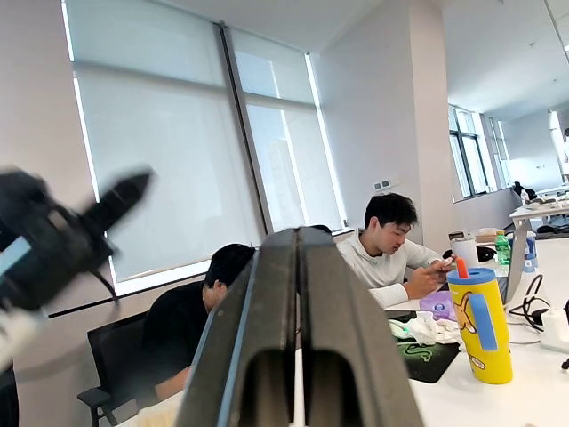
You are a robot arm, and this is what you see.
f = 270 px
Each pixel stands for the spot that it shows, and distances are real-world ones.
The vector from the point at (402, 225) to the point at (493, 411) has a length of 78.6 centimeters.
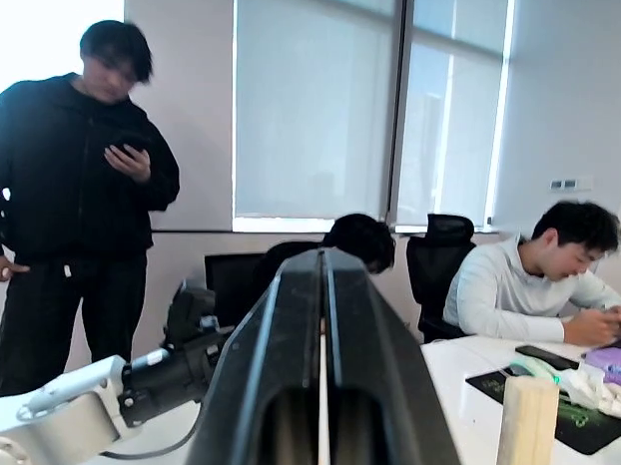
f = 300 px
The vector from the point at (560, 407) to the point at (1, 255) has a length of 148.2 centimeters.
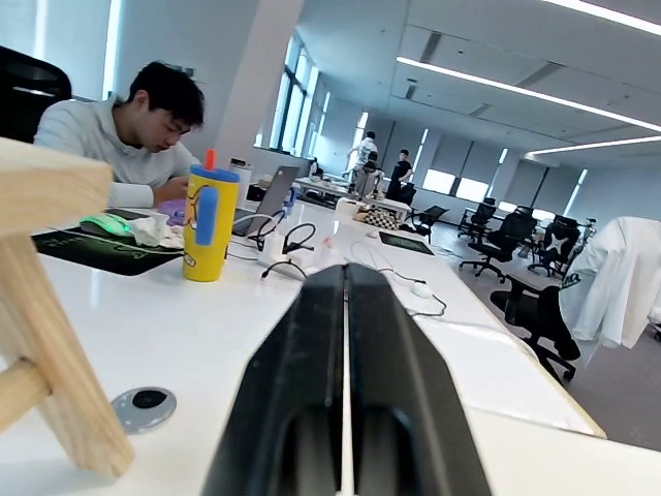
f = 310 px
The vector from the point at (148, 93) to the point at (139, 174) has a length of 28.3 centimeters.
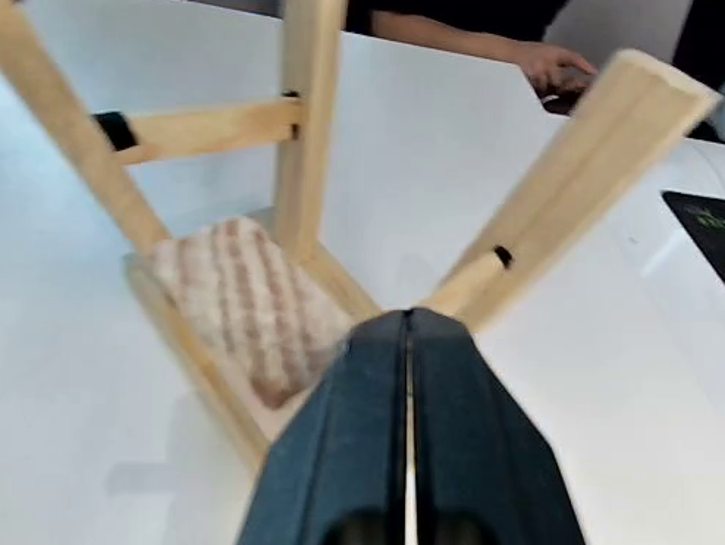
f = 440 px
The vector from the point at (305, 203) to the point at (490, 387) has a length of 26.6 centimeters.
